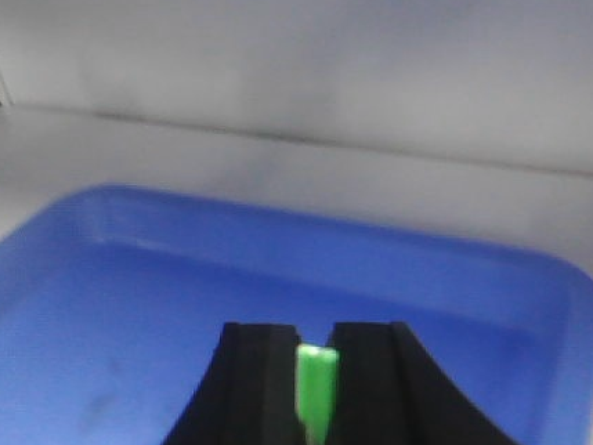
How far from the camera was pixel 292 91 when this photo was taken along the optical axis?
1.702 feet

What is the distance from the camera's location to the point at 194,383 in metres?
0.32

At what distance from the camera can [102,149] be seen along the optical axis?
56.8 cm

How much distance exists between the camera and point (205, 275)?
0.39 m

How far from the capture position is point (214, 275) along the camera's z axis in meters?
0.39

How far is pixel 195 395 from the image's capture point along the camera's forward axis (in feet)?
0.30

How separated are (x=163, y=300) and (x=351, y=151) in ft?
0.65

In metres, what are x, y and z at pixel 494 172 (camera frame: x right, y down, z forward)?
(0.132, -0.034, 0.452)

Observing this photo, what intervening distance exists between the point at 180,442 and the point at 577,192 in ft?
1.27

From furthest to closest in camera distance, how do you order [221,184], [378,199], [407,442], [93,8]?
[93,8] > [221,184] > [378,199] > [407,442]

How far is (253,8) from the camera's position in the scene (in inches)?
19.48

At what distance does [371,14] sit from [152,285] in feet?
0.75

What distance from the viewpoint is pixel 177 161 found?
532mm

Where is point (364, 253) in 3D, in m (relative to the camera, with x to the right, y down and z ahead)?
(0.035, 0.016, 0.352)

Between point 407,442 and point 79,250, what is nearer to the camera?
point 407,442

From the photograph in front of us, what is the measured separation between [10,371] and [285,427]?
30.1 cm

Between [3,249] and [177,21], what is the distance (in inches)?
9.35

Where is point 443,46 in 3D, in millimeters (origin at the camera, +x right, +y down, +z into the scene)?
(95, -115, 439)

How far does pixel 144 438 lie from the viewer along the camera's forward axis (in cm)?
29.7

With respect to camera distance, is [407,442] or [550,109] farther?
[550,109]

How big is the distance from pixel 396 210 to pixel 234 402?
0.35 m

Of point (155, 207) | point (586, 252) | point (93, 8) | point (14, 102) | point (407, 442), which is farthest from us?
point (14, 102)

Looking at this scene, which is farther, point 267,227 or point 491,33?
point 491,33
